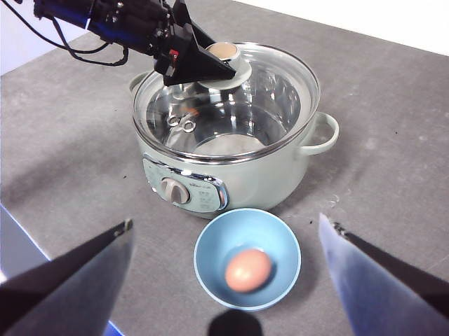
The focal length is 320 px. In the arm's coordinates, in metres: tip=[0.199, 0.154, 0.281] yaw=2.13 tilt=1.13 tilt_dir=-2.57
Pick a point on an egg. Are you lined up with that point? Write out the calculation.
Egg: at (248, 269)
Where the gripper would land, going straight down: below the image
Offset right in the image ≈ 0.018 m
Offset up in the image ≈ 0.089 m
Image right, in the arm's axes = (cos(yaw), sin(yaw)) = (cos(2.13), sin(2.13)) = (-0.531, 0.848)
Image up, in the arm's axes = (-sin(yaw), cos(yaw)) = (-0.848, -0.531)
Move = offset right × image right + offset up × image up = 0.018 × (-0.531, 0.848) + 0.089 × (-0.848, -0.531) = (-0.085, -0.032) m
Target = tip + move = (0.199, 0.154) + (-0.085, -0.032) = (0.114, 0.122) m
Distance to move = √((-0.085)² + (-0.032)²) = 0.091 m
Lined up (within 0.02 m)? 0.091 ≥ 0.02, so no
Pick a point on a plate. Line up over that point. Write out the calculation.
Plate: at (210, 246)
Where the gripper would land, going straight down: below the image
Offset right in the image ≈ -0.027 m
Offset up in the image ≈ 0.122 m
Image right, in the arm's axes = (cos(yaw), sin(yaw)) = (cos(2.13), sin(2.13)) = (-0.531, 0.848)
Image up, in the arm's axes = (-sin(yaw), cos(yaw)) = (-0.848, -0.531)
Move = offset right × image right + offset up × image up = -0.027 × (-0.531, 0.848) + 0.122 × (-0.848, -0.531) = (-0.089, -0.088) m
Target = tip + move = (0.199, 0.154) + (-0.089, -0.088) = (0.110, 0.066) m
Distance to move = √((-0.089)² + (-0.088)²) = 0.125 m
Lined up already (within 0.02 m)? 0.125 ≥ 0.02, so no
